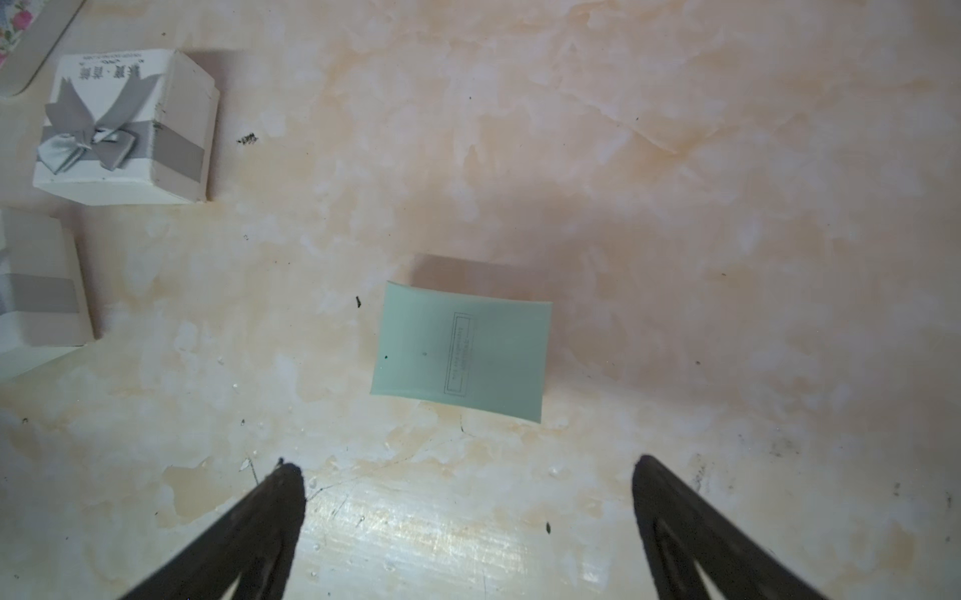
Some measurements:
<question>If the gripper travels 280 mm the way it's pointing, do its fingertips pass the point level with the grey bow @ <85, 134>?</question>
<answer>Yes</answer>
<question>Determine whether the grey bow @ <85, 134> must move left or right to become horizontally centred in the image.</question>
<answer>right</answer>
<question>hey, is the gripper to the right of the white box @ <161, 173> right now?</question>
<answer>Yes</answer>
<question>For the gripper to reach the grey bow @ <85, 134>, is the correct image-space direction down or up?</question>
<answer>up</answer>
